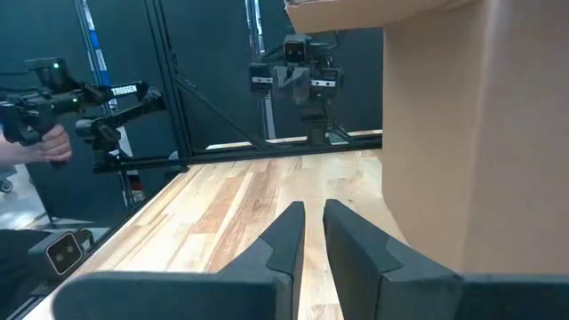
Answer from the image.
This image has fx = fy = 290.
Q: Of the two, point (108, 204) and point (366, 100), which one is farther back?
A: I'd go with point (108, 204).
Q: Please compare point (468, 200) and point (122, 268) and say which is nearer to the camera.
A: Point (468, 200) sits closer.
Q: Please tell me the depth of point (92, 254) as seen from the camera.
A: It's 440 mm away.
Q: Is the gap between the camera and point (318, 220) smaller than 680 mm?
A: Yes.
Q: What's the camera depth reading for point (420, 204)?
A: It's roughly 306 mm from the lens.
